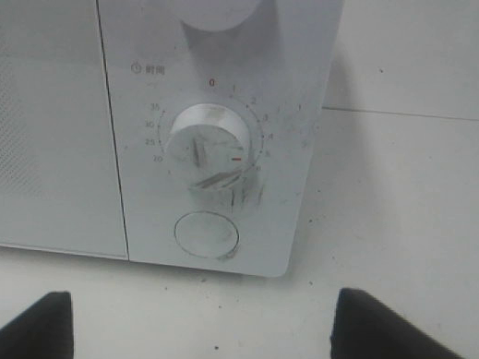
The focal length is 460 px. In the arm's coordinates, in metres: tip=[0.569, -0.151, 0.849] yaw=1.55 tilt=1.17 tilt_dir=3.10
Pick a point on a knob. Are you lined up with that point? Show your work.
Knob: at (209, 156)
Where the gripper would land if lowered vertically: below the image
Error right in the image ≈ 0.004 m
Error up in the image ≈ 0.092 m
Image right, in the arm's axes = (cos(yaw), sin(yaw)) = (cos(1.55), sin(1.55)) = (0.021, 1.000)
Image up, in the arm's axes = (-sin(yaw), cos(yaw)) = (-1.000, 0.021)
Move = error right × image right + error up × image up = 0.004 × (0.021, 1.000) + 0.092 × (-1.000, 0.021) = (-0.092, 0.006) m
Target = tip + move = (0.569, -0.151) + (-0.092, 0.006) = (0.477, -0.145) m
Distance to move = √((-0.092)² + 0.006²) = 0.092 m
Lined up (within 0.02 m)? 0.092 ≥ 0.02, so no
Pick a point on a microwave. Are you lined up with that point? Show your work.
Microwave: at (125, 129)
Where the gripper would land if lowered vertically: below the image
Error right in the image ≈ -0.034 m
Error up in the image ≈ 0.115 m
Image right, in the arm's axes = (cos(yaw), sin(yaw)) = (cos(1.55), sin(1.55)) = (0.021, 1.000)
Image up, in the arm's axes = (-sin(yaw), cos(yaw)) = (-1.000, 0.021)
Move = error right × image right + error up × image up = -0.034 × (0.021, 1.000) + 0.115 × (-1.000, 0.021) = (-0.116, -0.032) m
Target = tip + move = (0.569, -0.151) + (-0.116, -0.032) = (0.453, -0.183) m
Distance to move = √((-0.116)² + (-0.032)²) = 0.120 m
Lined up (within 0.02 m)? 0.120 ≥ 0.02, so no
